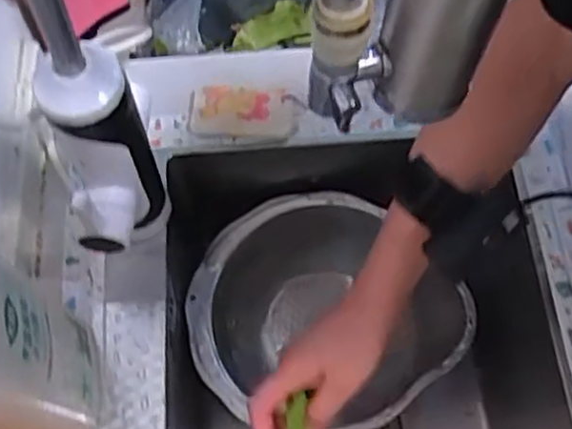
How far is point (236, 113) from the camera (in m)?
0.646
